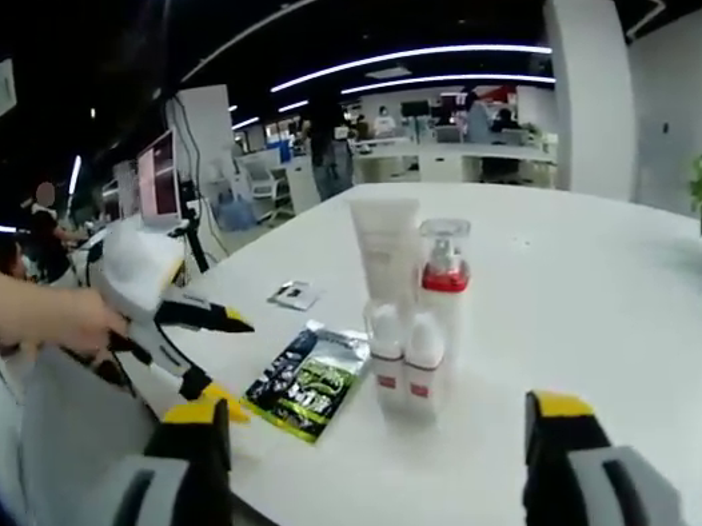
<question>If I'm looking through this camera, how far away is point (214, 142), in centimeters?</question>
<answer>Its depth is about 404.6 cm.</answer>
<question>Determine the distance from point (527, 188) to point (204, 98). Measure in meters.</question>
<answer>approx 4.963 m</answer>
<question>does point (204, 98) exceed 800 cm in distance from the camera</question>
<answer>no</answer>
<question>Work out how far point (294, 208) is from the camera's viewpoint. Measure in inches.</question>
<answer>That's 131.1 in.</answer>
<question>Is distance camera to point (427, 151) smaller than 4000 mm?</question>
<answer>yes</answer>
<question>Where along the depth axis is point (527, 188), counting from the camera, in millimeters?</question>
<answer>Point (527, 188) sits about 893 mm away.</answer>
